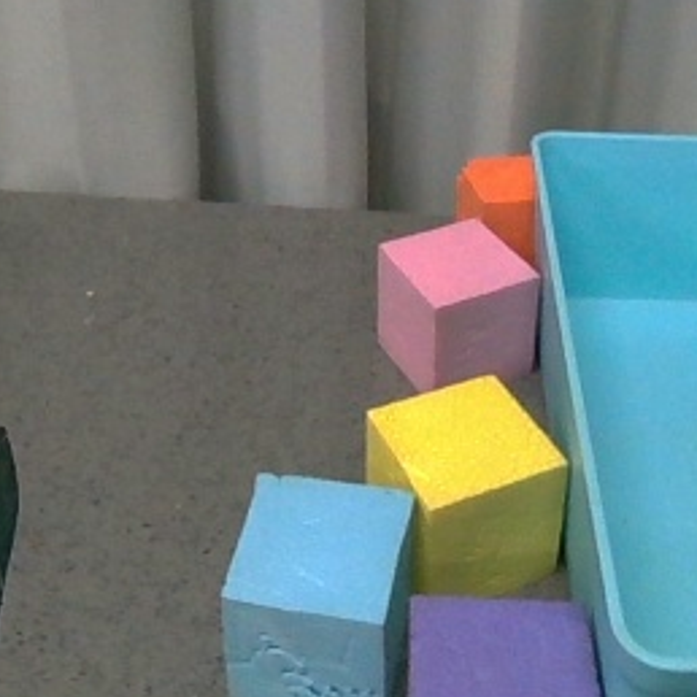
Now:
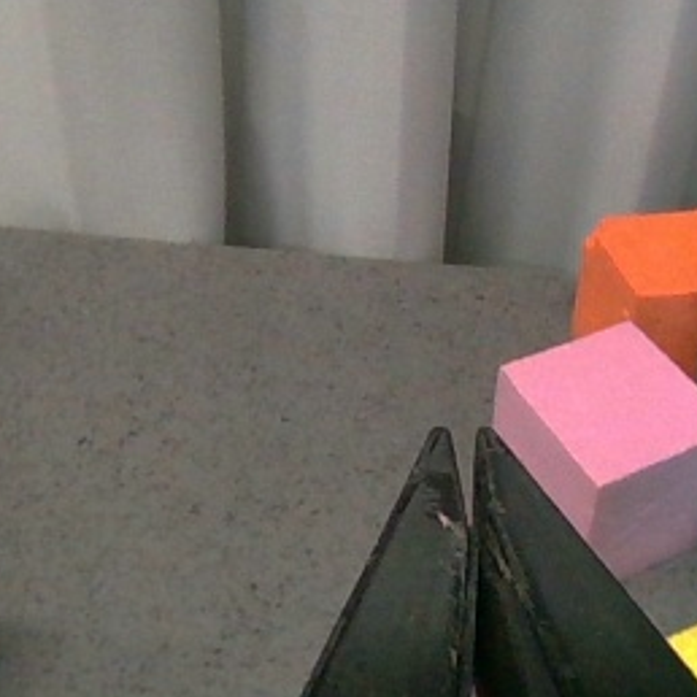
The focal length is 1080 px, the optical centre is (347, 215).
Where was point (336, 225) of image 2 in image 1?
[282, 183]
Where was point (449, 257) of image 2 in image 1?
[370, 207]
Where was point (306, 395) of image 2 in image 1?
[253, 292]
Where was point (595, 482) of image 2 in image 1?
[433, 306]
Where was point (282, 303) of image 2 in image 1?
[239, 236]
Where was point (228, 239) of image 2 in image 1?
[201, 196]
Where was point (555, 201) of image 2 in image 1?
[452, 163]
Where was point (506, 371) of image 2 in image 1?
[383, 247]
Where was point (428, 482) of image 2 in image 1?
on the gripper
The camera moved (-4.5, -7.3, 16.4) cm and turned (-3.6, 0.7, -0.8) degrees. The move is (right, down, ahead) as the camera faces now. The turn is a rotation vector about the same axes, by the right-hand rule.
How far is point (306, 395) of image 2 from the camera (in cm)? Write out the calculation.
In image 1: (253, 292)
Lens distortion: small
Corrected for the turn = (253, 292) rotated by (3.6, -0.7, 0.8) degrees = (239, 223)
Disparity in y = 223 - 395 = -172 px
Pixels from centre = 223 - 215 = 8 px
Depth = (focal length * move down - pixels from centre * move ahead) / disparity = (1080 * (-7.3) - 8 * 16.4) / (-172) = (-7884 - 131.2) / (-172) = -8015.2 / (-172) = 46.6 cm
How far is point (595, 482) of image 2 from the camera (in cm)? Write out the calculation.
In image 1: (433, 306)
Lens distortion: small
Corrected for the turn = (433, 306) rotated by (3.6, -0.7, 0.8) degrees = (419, 239)
Disparity in y = 239 - 482 = -243 px
Pixels from centre = 239 - 215 = 24 px
Depth = (focal length * move down - pixels from centre * move ahead) / disparity = (1080 * (-7.3) - 24 * 16.4) / (-243) = (-7884 - 393.6) / (-243) = -8277.6 / (-243) = 34.1 cm
